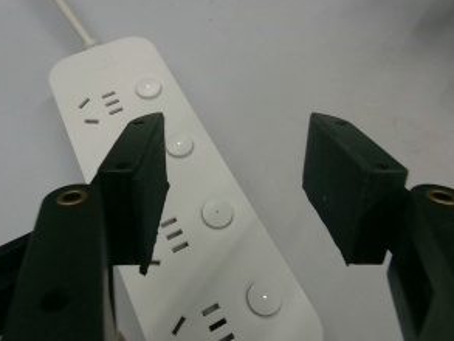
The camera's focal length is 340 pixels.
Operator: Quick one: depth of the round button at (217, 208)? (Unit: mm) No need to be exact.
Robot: 161
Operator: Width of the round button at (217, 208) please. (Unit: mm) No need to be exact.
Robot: 14
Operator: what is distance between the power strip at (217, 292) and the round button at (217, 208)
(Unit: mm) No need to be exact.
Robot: 37
